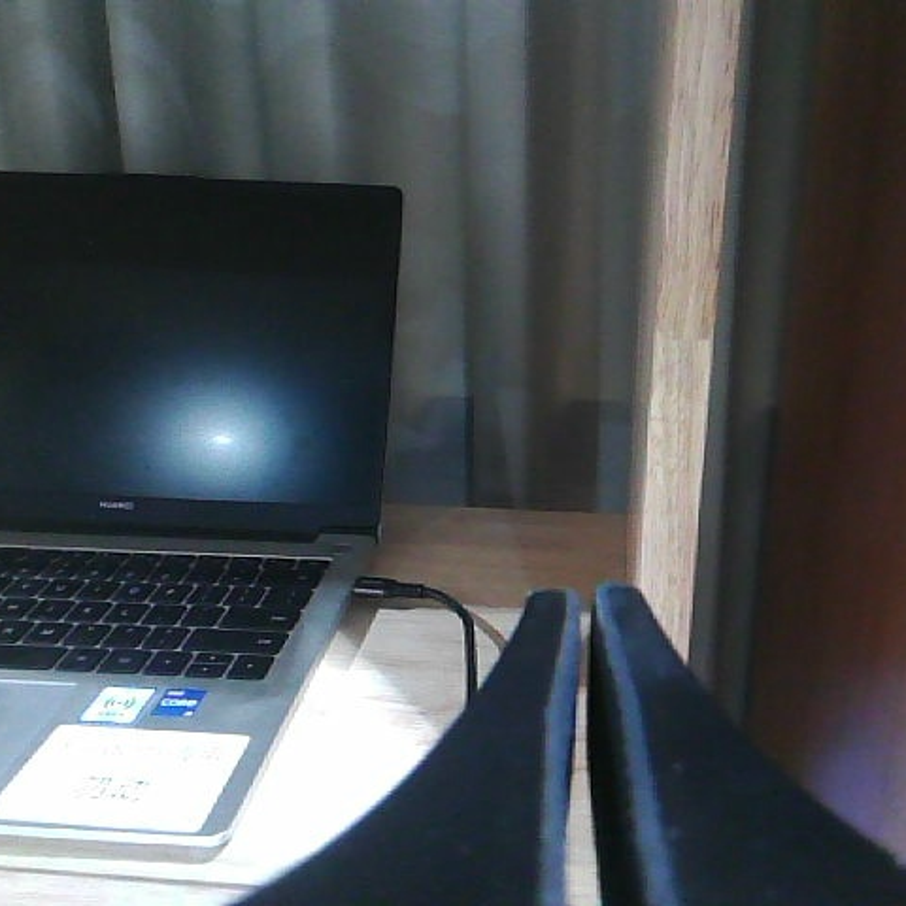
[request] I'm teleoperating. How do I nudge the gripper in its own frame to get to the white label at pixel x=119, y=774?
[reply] left: 174 mm, then down: 184 mm, then forward: 188 mm
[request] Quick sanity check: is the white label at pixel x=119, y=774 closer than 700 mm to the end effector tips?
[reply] yep
